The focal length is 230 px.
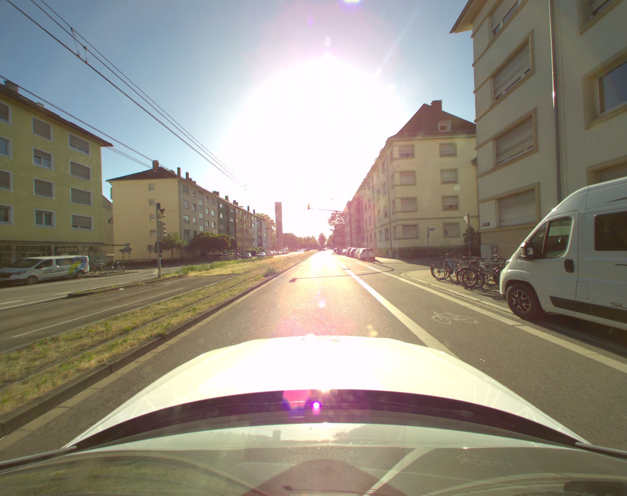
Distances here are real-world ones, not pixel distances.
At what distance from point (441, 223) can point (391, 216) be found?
561 centimetres

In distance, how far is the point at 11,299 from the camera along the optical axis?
1040 cm

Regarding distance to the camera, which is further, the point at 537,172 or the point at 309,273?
the point at 309,273

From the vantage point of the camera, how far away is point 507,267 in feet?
17.2

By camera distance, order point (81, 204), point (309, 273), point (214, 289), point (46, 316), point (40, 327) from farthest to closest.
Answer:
1. point (81, 204)
2. point (309, 273)
3. point (214, 289)
4. point (46, 316)
5. point (40, 327)

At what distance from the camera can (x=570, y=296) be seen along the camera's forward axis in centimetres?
391

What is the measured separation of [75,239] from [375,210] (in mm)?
37851

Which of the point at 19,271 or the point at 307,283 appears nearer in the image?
the point at 307,283

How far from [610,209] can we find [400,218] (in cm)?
2476

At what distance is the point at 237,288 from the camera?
8918mm

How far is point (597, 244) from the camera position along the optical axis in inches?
141

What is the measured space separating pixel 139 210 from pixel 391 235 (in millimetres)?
44489

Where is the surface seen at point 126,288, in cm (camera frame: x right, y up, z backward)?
(-896, -192, -1099)

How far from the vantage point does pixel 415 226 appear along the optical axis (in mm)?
27516

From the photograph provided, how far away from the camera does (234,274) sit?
15.3 meters

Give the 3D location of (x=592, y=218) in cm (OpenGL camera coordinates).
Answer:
(414, 42, -354)

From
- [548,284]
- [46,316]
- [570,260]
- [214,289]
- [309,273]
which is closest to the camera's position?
[570,260]

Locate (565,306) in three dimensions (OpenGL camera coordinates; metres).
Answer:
(4.23, -1.01, -4.00)

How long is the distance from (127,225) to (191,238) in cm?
1066

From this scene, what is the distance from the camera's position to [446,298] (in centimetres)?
682

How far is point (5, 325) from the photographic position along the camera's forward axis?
217 inches

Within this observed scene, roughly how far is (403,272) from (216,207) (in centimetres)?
5534

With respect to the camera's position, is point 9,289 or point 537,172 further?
point 9,289
